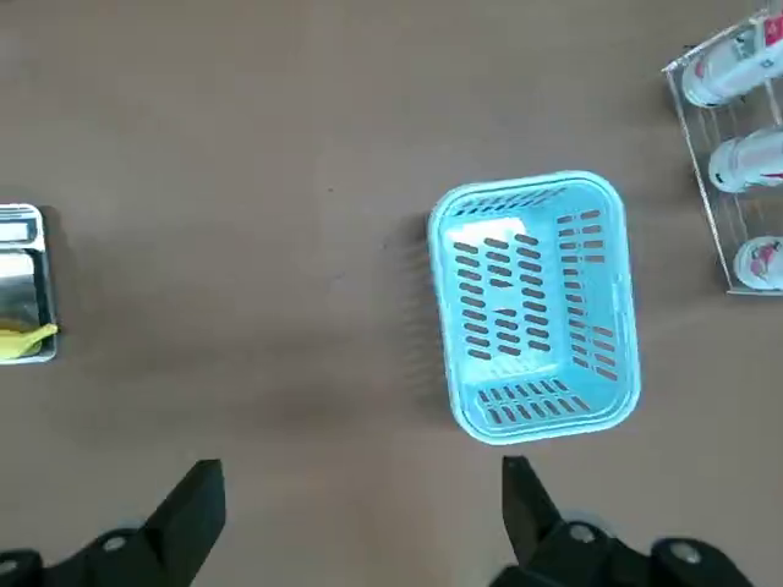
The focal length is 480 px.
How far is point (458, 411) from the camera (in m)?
0.509
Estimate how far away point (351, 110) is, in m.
0.619
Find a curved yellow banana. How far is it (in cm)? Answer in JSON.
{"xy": [15, 343], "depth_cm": 57.9}
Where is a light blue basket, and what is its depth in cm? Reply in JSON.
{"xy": [531, 268], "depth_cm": 63.4}
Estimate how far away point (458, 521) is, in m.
0.663
